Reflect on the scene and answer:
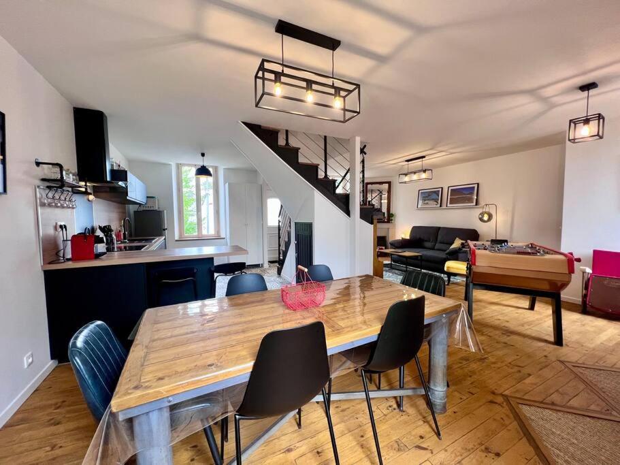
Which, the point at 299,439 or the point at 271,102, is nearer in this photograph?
the point at 299,439

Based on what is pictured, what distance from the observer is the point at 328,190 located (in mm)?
4043

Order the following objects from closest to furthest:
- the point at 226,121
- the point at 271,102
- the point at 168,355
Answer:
the point at 168,355
the point at 271,102
the point at 226,121

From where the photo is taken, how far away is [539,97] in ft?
9.02

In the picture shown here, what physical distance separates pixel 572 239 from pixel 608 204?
59 centimetres

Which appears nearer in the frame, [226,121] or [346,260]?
[226,121]

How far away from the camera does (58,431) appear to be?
1651 millimetres

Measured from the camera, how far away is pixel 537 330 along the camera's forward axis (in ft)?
9.93

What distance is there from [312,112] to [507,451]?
3456mm

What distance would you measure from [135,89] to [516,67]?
3536mm

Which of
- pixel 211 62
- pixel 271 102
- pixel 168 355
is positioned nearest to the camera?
pixel 168 355

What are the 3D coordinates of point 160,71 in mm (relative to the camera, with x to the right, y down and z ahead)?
(-1296, -1397, 2205)

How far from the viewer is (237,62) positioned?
6.86 feet

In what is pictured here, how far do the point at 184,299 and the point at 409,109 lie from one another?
349cm

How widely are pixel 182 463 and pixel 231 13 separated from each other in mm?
2681

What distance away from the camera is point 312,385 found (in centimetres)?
119

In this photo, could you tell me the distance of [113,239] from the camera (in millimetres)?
3400

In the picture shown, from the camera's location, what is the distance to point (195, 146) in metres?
4.62

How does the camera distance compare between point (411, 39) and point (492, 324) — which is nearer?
point (411, 39)

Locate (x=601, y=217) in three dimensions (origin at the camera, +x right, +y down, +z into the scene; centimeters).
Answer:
(400, -21, 349)

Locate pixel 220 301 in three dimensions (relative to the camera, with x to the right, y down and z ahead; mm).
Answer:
(-627, 484, 1792)

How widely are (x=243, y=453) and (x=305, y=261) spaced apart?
10.1ft

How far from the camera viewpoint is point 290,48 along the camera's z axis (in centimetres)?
194
